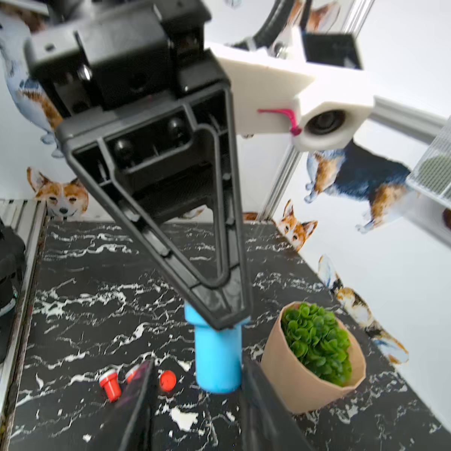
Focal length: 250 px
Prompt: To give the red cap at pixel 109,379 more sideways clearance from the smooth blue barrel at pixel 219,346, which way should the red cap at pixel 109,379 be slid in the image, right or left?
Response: Left.

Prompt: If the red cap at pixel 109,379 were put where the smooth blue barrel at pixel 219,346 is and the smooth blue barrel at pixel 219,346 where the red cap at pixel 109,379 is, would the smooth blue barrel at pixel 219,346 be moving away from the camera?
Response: Yes.

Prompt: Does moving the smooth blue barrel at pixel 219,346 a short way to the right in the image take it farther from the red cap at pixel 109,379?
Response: Yes.

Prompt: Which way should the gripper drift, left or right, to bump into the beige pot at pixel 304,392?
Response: Right.

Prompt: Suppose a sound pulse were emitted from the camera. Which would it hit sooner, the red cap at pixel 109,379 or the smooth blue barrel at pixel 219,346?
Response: The smooth blue barrel.

